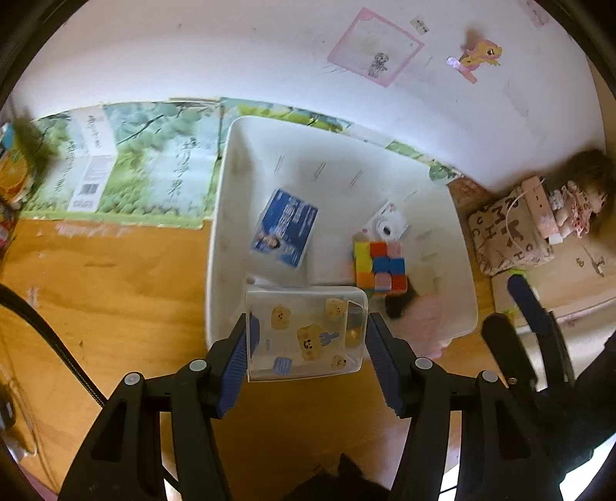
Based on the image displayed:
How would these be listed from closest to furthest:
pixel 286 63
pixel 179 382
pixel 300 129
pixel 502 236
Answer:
pixel 179 382 → pixel 286 63 → pixel 300 129 → pixel 502 236

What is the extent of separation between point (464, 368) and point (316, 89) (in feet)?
1.583

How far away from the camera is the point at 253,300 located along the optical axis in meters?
0.101

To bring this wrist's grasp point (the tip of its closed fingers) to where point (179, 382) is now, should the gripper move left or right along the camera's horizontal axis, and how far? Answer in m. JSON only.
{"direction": "left", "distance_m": 0.042}

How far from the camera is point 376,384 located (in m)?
0.264

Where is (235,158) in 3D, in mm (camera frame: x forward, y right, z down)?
(241, -83, -111)

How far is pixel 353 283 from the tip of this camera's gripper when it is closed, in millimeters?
139

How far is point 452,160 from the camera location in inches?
11.62

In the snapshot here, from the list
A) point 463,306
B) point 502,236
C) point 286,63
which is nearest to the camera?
point 286,63

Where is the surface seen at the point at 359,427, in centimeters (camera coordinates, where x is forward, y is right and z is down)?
(23.8, 6.5, 21.4)

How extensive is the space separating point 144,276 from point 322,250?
20.1 centimetres

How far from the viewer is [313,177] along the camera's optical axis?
322mm

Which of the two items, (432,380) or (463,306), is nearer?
(432,380)

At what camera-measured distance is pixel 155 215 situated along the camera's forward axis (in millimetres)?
234

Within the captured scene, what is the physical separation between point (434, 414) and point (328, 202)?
0.298 metres

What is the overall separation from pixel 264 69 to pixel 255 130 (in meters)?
0.074

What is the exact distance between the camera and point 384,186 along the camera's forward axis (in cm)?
34.7

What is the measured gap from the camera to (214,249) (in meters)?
0.164

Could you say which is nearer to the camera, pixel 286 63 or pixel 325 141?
pixel 286 63

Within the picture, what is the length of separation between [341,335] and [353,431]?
0.224m

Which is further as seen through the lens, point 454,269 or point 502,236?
point 502,236

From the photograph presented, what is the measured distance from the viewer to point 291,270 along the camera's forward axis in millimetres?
239

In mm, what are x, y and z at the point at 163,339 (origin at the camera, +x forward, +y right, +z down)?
(200, -149, 84)

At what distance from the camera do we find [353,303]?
11.0cm

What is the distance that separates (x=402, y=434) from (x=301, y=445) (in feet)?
0.509

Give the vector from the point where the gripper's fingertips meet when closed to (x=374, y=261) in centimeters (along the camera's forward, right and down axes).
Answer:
(11.8, 7.1, -3.1)

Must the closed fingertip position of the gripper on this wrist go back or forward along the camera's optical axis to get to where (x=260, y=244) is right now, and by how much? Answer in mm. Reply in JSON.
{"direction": "forward", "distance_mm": 102}
